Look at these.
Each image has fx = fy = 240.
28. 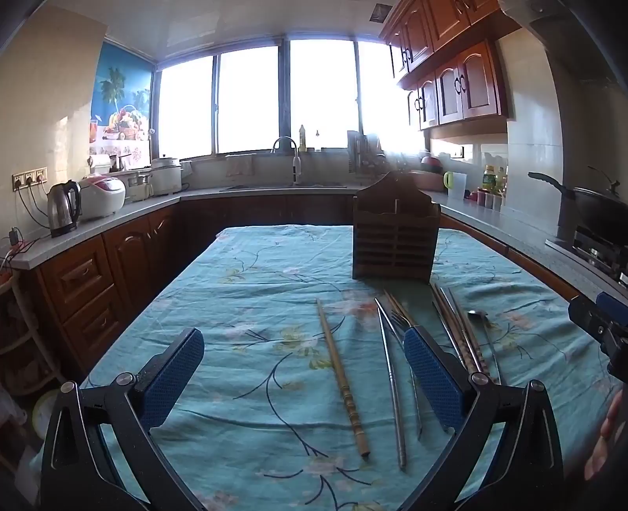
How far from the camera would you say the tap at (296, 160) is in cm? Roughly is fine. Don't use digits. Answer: One hundred seventy centimetres
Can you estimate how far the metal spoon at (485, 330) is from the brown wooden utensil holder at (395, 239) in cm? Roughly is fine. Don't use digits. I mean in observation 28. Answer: Twenty centimetres
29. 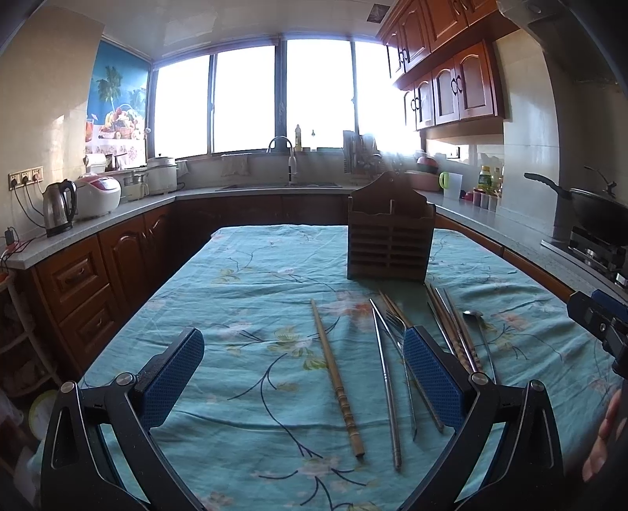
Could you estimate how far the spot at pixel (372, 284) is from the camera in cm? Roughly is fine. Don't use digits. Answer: Thirty-nine centimetres
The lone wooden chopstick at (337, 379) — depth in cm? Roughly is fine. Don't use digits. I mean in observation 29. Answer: Twenty-one centimetres
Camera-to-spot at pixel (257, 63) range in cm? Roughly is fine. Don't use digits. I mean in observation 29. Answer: One hundred sixty-eight centimetres
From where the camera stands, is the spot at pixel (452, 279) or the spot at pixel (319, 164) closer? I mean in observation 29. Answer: The spot at pixel (452, 279)
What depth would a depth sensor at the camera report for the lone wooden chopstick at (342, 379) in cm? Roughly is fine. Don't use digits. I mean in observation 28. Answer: Twenty-one centimetres
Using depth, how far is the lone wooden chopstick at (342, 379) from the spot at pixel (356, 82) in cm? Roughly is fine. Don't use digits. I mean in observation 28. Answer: Two hundred thirty-two centimetres
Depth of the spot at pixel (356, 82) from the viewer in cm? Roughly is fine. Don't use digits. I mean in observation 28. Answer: One hundred seventy-three centimetres
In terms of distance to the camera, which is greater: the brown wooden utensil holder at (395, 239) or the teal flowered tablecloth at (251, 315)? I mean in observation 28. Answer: The brown wooden utensil holder
